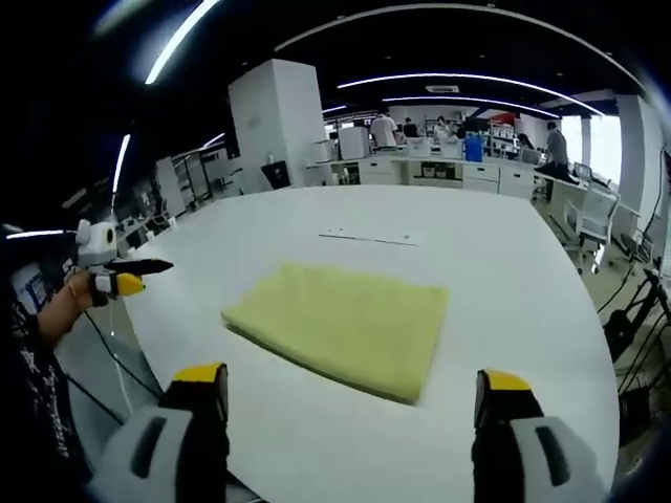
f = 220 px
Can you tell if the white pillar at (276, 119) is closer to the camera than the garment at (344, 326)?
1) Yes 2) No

2)

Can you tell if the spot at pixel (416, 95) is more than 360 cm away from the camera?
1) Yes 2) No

1)

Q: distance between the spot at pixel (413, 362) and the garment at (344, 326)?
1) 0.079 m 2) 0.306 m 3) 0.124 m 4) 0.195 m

3)

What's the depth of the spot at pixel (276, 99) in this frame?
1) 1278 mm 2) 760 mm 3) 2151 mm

3)

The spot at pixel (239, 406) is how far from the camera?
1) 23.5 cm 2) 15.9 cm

1)

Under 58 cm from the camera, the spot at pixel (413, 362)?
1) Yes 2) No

1)

